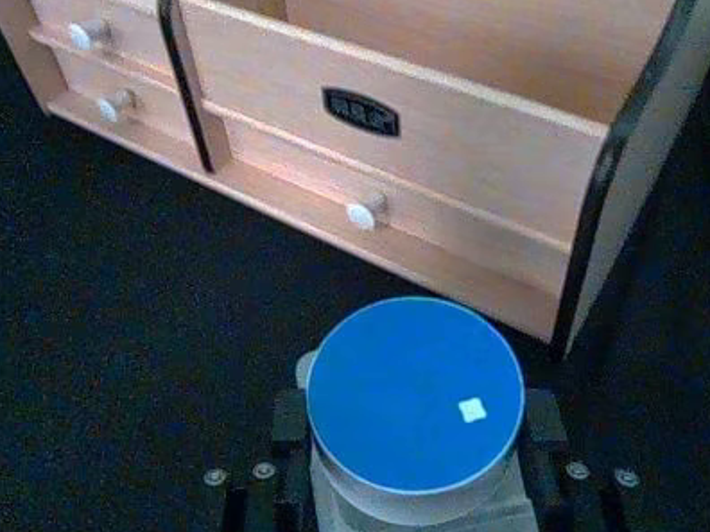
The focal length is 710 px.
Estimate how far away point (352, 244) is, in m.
0.276
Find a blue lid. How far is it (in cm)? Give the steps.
Position in the image: (413, 382)
Opposite edges: (307, 395), (522, 395)
Size in the image = 522 − 307 = 215 px
Physical size ≈ 4.4 cm
Depth = focal length × physical size ÷ size in the image = 710 × 4.4 ÷ 215 = 14.5 cm
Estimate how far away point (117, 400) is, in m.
0.241
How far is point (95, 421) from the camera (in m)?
0.236
